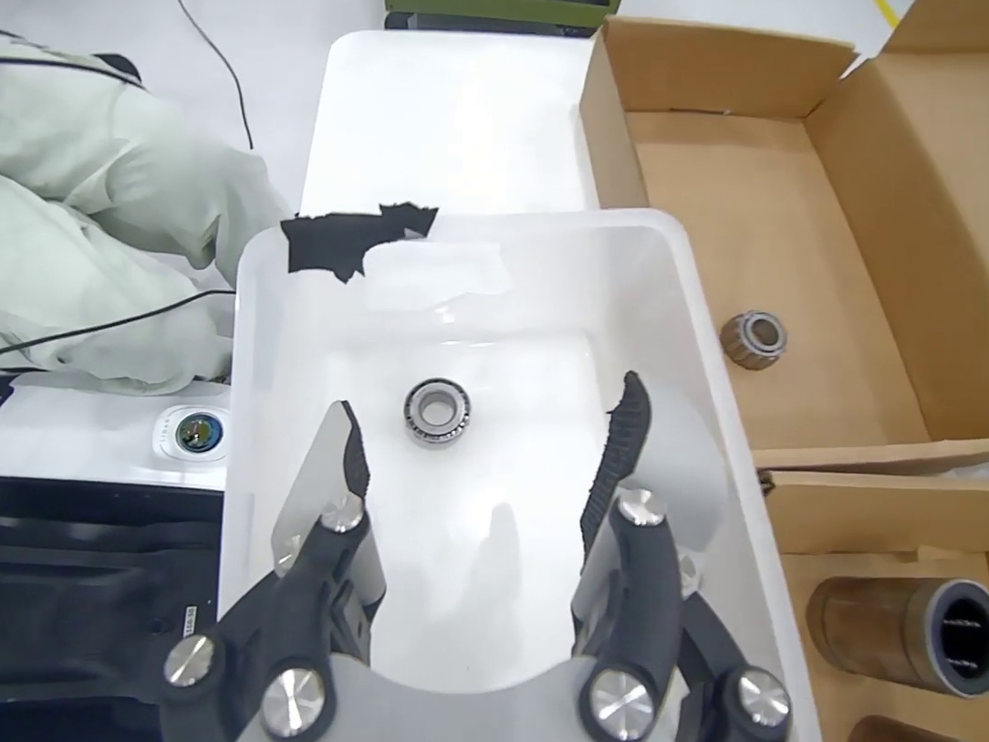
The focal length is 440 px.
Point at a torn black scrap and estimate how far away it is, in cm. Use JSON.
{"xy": [331, 242], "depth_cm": 19.0}
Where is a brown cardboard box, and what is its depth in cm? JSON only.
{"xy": [895, 209], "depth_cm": 28.4}
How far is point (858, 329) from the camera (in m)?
0.286
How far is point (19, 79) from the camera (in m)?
0.399
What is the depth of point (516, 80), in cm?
35.7
